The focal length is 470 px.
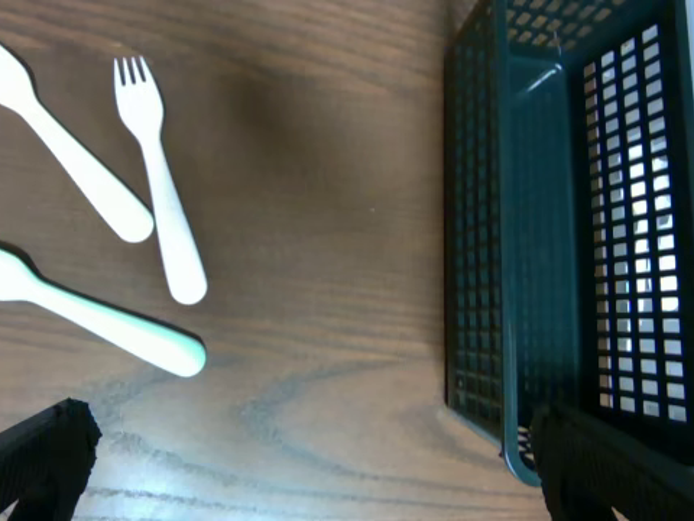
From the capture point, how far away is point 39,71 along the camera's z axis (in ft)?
0.87

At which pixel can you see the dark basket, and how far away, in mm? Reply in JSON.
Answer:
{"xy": [566, 216], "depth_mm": 352}

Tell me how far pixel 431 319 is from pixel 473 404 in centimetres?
6.3

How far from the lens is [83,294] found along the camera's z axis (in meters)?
0.26

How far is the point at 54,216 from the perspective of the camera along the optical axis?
258 mm

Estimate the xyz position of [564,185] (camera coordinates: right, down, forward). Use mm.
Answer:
(158, -54, 355)

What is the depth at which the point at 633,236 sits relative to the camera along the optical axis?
309 mm

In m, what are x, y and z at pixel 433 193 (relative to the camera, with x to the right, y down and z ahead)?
(0.058, -0.046, 0.329)

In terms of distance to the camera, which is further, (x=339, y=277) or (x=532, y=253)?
(x=532, y=253)

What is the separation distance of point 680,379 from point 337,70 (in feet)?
0.92

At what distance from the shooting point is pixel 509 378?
237mm

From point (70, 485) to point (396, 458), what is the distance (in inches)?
9.51

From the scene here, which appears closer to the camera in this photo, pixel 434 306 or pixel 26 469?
pixel 26 469

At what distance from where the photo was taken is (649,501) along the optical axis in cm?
6.6

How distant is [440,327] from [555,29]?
22.1cm

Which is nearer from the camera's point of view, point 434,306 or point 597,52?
point 434,306

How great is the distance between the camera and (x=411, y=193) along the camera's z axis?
32.5 centimetres

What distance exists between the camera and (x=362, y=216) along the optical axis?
312 mm
